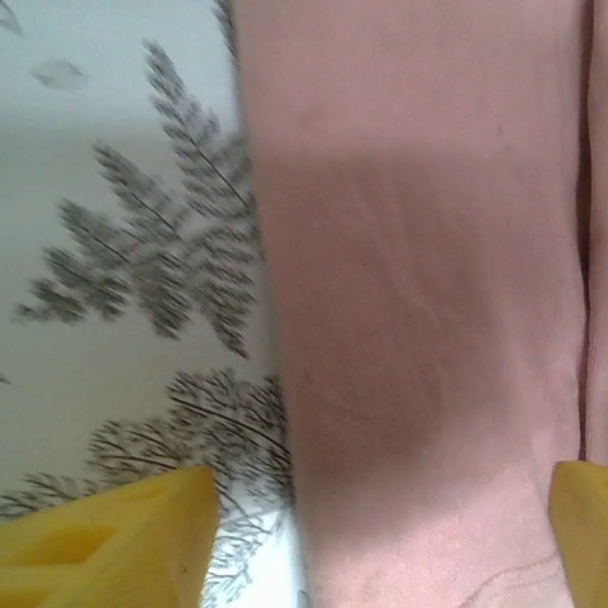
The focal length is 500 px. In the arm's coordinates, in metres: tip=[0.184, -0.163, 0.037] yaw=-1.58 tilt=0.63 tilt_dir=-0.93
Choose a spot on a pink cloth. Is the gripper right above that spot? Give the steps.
Pink cloth: at (484, 307)
Going straight down, the gripper lands at: (329, 445)
Offset right in the image: about 0.046 m
Offset up in the image: about 0.029 m
Image right, in the arm's axes = (cos(yaw), sin(yaw)) = (cos(-1.58), sin(-1.58)) = (-0.009, -1.000)
Image up, in the arm's axes = (-sin(yaw), cos(yaw)) = (1.000, -0.009)
Move = offset right * image right + offset up * image up = 0.046 * (-0.009, -1.000) + 0.029 * (1.000, -0.009) = (0.029, -0.046) m
Goal = tip + move = (0.184, -0.163) + (0.029, -0.046) = (0.213, -0.209) m
Distance to move = sqrt(0.029^2 + (-0.046)^2) = 0.054 m
Lined up (within 0.02 m)? 0.054 >= 0.02, so no
